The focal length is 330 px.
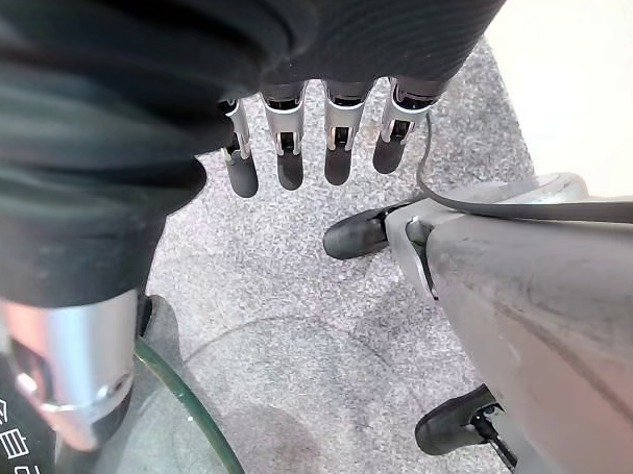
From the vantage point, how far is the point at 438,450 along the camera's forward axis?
558mm

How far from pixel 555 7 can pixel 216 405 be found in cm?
88.6

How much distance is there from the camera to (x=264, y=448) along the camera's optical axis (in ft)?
2.003

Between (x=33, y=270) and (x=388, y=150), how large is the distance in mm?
153

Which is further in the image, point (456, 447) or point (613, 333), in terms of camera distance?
point (456, 447)

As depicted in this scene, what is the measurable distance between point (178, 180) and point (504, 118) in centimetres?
60.1

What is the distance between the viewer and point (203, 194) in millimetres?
602

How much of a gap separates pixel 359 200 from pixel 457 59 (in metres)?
0.489

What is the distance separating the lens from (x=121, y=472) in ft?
2.045

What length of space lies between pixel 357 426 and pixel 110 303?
63.9cm

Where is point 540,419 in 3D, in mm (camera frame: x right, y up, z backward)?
(78, -63, -114)

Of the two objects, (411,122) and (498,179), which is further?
(498,179)

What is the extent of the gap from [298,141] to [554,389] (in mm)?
142

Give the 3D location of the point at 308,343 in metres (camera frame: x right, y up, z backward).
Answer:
(-0.016, -0.194, -0.591)

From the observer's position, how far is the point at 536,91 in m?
0.539

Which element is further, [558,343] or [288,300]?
[288,300]

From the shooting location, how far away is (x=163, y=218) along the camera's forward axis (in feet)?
0.210

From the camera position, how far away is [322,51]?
0.074 metres

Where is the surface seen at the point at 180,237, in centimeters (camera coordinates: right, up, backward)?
(-25.2, -0.1, -60.8)

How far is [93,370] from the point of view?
6.4cm

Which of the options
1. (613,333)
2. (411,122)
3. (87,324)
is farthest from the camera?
(411,122)

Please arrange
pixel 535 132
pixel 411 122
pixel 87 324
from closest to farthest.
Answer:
pixel 87 324
pixel 411 122
pixel 535 132

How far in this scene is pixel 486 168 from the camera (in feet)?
1.784
